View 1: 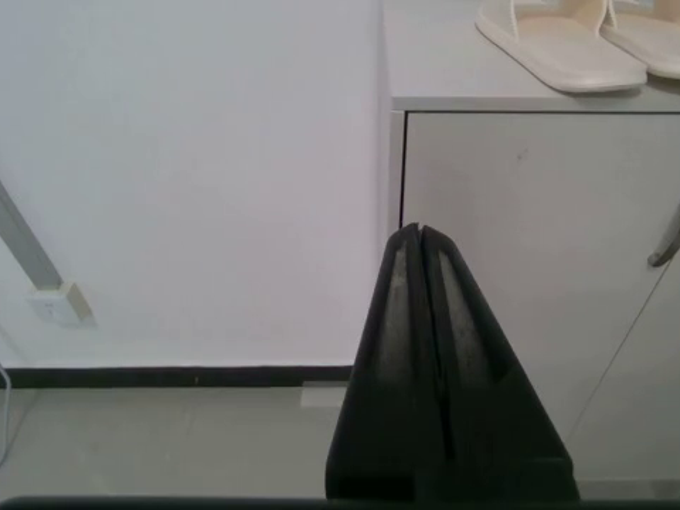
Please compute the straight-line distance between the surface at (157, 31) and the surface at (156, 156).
~134mm
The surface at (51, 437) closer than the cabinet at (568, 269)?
nope
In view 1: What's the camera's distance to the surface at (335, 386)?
~794mm
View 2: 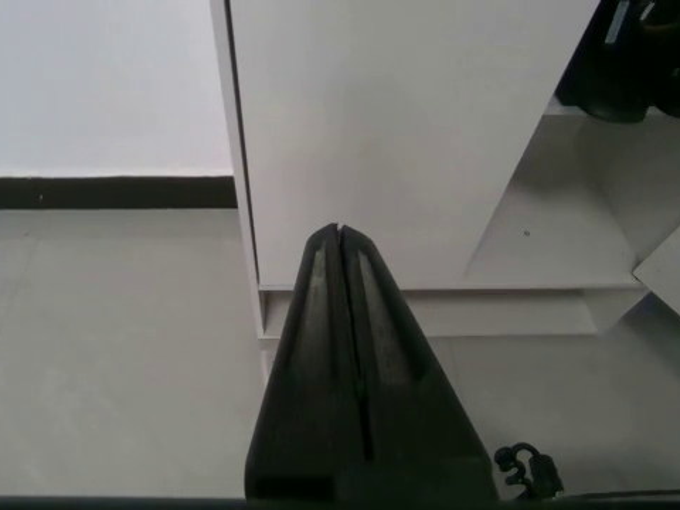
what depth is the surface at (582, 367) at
~548mm
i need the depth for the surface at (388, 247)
~407mm
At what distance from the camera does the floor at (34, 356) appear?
~485mm
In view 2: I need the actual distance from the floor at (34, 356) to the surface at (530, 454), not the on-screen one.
~544mm
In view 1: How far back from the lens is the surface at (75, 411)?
~782mm
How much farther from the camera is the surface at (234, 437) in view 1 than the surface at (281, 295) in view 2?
196mm
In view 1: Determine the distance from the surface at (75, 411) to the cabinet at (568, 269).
~793mm
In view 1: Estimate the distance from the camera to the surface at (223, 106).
~501mm
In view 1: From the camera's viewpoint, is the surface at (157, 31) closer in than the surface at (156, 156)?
yep
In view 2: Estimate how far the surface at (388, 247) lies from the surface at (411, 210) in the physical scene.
~47mm
